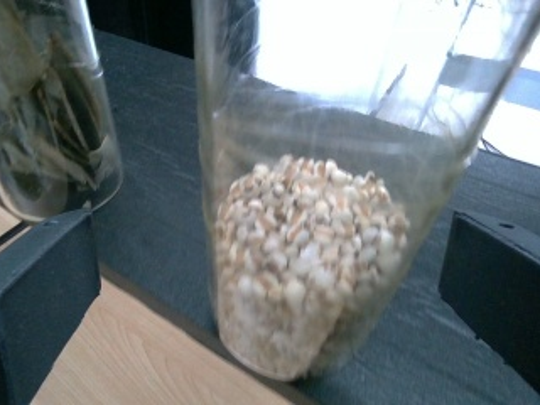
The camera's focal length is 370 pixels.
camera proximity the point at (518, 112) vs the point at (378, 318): The point at (378, 318)
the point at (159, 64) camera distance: 31cm
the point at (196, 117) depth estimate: 25cm
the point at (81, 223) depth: 8cm
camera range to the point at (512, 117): 201cm
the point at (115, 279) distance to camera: 17cm
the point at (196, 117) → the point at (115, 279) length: 13cm
